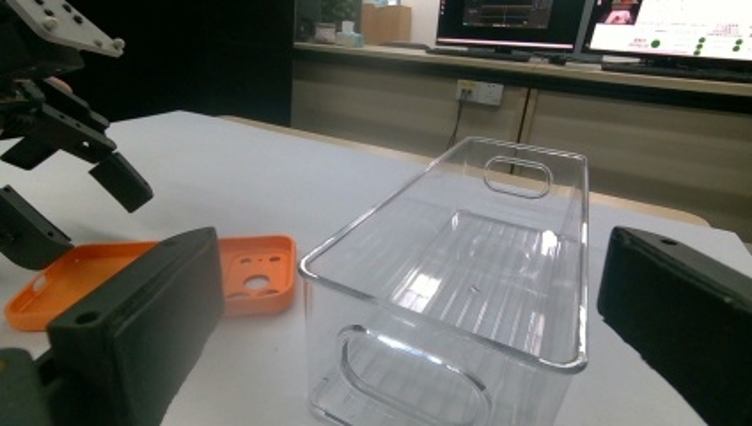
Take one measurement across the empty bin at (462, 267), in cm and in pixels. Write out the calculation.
Actual span: about 10.4 cm
Edges: (304, 281), (586, 281)
Apparent span = 586 - 304 = 282 px
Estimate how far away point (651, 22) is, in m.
1.387
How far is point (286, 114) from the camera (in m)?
1.467
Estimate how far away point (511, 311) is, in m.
0.242
